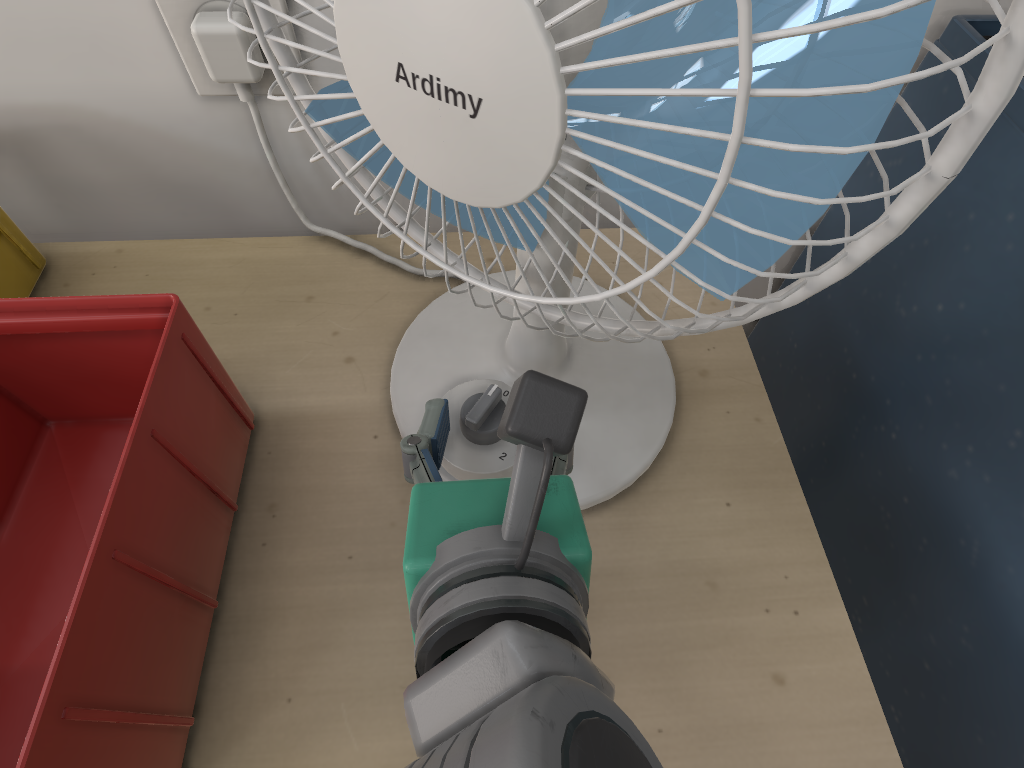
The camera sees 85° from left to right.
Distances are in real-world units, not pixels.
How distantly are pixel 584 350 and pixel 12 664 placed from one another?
384 millimetres

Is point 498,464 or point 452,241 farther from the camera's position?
point 452,241

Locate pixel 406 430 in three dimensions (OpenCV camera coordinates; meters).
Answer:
(-0.072, 0.032, 0.382)

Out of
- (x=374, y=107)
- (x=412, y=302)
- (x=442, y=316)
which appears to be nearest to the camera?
(x=374, y=107)

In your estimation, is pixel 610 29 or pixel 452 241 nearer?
pixel 610 29

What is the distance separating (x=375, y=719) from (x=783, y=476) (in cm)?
30.0

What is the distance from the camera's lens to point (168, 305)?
304 millimetres

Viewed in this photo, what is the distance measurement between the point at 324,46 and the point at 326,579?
1.227 ft

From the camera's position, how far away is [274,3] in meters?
0.377

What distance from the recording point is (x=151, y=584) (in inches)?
10.44

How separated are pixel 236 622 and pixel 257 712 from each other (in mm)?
51

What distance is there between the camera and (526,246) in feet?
0.650

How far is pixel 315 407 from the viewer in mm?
407

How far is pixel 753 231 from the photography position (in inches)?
5.95

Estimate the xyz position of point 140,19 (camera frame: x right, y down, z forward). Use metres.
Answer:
(-0.257, -0.252, 0.387)

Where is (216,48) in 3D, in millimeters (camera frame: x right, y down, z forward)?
(-198, -225, 375)

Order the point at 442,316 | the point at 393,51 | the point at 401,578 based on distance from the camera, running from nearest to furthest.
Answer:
the point at 393,51, the point at 401,578, the point at 442,316

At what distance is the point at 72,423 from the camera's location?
1.279ft

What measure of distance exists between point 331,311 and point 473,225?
0.285m

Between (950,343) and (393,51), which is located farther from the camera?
(950,343)

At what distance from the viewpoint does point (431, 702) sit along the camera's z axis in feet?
0.587

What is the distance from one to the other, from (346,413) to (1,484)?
0.696ft

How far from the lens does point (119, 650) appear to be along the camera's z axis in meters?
0.240
